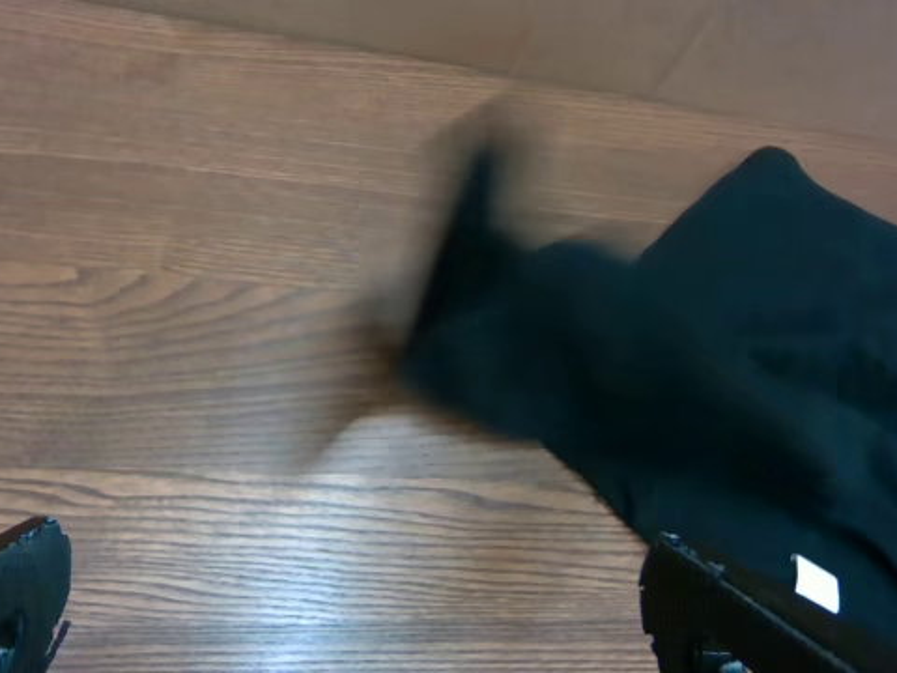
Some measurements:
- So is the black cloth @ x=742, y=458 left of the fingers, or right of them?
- right
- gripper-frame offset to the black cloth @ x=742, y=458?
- 240 millimeters to the right / 162 millimeters down / 236 millimeters forward
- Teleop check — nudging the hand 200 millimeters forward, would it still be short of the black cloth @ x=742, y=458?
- yes
